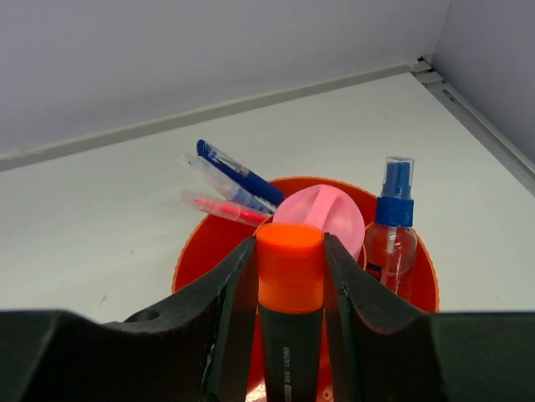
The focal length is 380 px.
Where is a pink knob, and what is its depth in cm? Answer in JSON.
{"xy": [321, 216], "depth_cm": 15.6}
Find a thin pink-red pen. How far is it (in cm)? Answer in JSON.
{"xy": [222, 207], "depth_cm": 20.6}
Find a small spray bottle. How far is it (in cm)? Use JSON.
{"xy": [392, 222], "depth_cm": 21.7}
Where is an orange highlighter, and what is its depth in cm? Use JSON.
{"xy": [289, 346], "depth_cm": 14.1}
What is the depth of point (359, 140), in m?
0.429
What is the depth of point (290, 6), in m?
0.422
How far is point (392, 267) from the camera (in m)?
0.212
